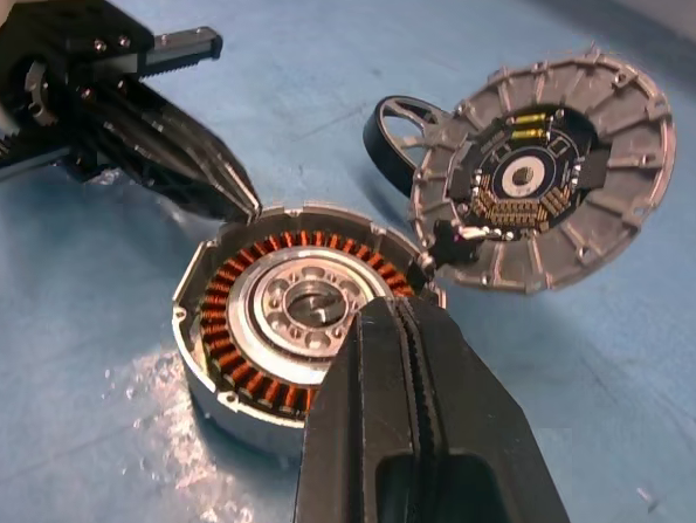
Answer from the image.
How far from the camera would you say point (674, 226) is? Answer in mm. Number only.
279
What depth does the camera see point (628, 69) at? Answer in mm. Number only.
152
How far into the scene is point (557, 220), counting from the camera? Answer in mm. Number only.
161
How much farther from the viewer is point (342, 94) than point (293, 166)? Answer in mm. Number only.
59
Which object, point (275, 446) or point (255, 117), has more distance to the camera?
point (255, 117)
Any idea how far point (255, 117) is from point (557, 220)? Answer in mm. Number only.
198
